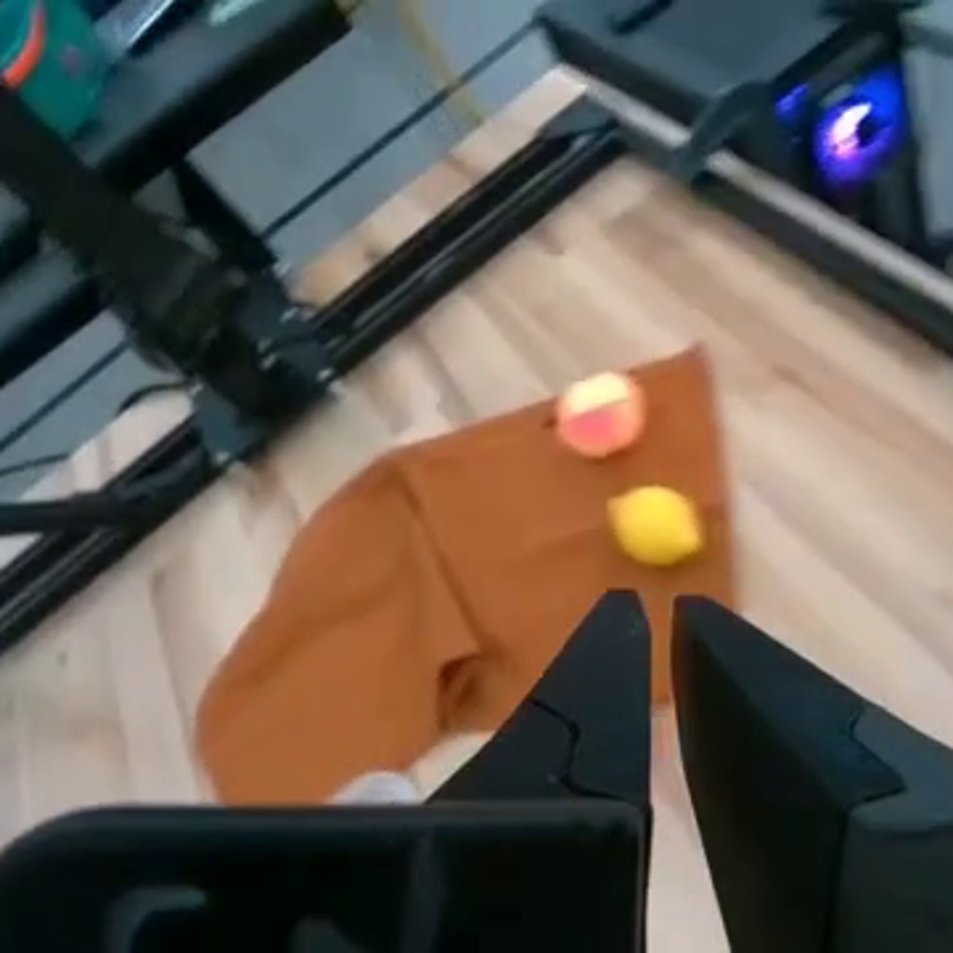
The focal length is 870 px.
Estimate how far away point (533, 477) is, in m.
0.57
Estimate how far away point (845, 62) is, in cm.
100.2
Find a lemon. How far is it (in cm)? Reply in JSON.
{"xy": [655, 517], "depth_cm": 47.2}
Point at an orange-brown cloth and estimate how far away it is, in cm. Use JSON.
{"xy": [453, 559], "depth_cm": 55.5}
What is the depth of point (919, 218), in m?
1.23
